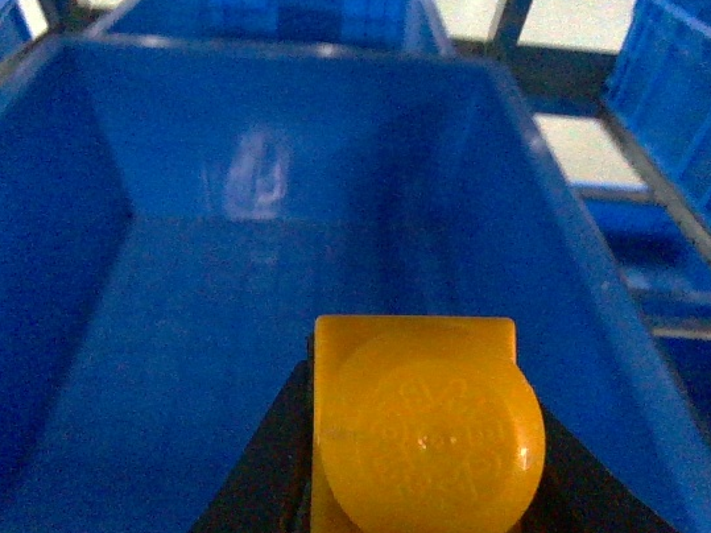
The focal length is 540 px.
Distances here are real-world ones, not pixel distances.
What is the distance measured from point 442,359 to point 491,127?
359mm

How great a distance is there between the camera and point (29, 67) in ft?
1.204

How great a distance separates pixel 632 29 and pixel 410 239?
1.695 ft

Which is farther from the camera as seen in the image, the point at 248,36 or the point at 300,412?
the point at 248,36

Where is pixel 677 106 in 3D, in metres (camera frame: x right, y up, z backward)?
(0.406, 0.203, -0.675)

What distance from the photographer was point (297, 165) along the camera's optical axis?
1.574ft

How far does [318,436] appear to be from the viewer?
68 mm

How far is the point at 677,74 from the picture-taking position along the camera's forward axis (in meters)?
0.676

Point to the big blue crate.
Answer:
[32,370]

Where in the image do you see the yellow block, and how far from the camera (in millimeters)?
[426,447], 64 millimeters

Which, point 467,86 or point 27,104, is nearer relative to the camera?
point 27,104

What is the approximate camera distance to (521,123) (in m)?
0.363

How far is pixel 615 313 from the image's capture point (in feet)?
0.787

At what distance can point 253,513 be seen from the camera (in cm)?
6.3

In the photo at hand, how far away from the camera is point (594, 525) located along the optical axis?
0.062 meters

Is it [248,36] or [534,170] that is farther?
[248,36]

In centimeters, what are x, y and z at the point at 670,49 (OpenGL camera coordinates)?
(40.8, 28.2, -69.1)

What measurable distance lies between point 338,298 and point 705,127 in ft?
1.600

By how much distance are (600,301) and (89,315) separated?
370 millimetres
